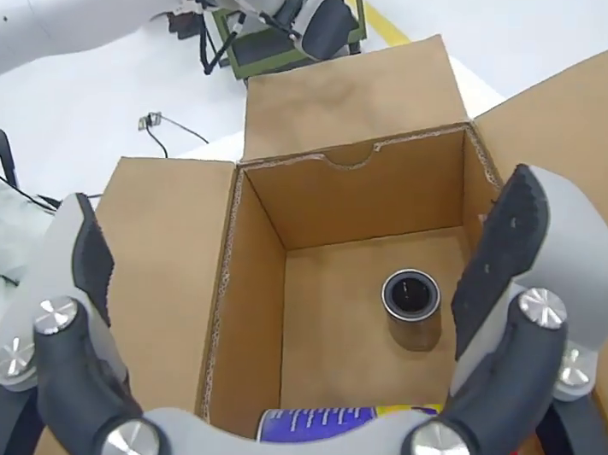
The width across the metal cylinder at x=409, y=294 works out to 4.7cm.
The camera's distance to the metal cylinder at x=409, y=294 comes out to 38.4cm.
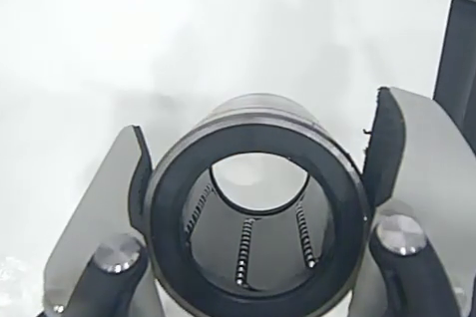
The width across the hollow metal cylinder works out to 4.8cm.
The camera's distance to the hollow metal cylinder comes out to 14.2cm.
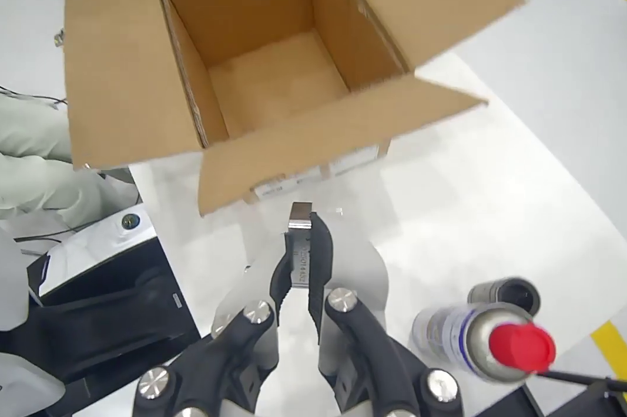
The width across the red cap works out to 4.3cm.
The camera's distance to the box comes out to 49.9cm.
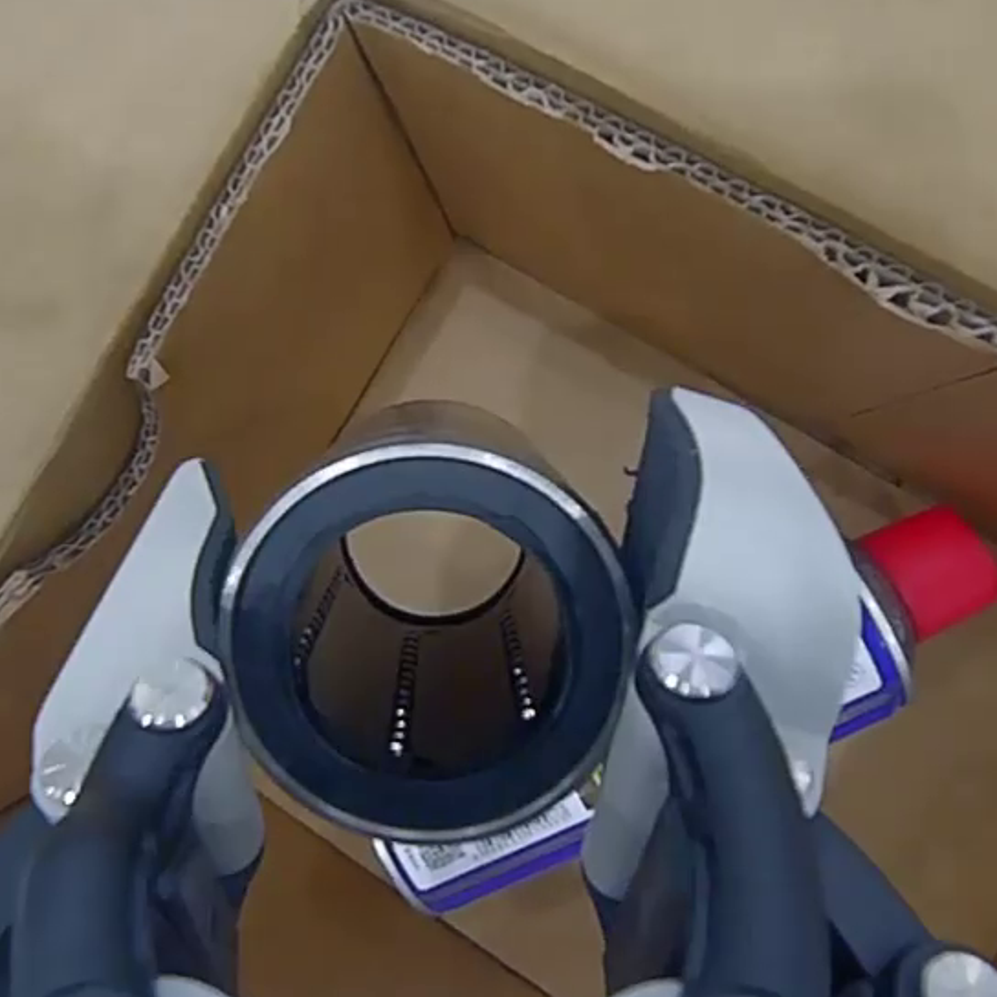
The camera's distance to the red cap comes out to 24.7cm.
